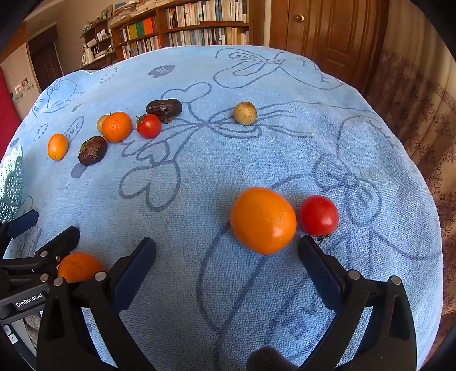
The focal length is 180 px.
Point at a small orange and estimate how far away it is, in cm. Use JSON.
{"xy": [262, 217], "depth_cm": 9.1}
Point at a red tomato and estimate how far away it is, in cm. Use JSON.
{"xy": [319, 215], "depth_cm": 9.8}
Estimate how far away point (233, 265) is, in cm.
10.3
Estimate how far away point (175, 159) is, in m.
0.154
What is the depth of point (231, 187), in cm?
13.6
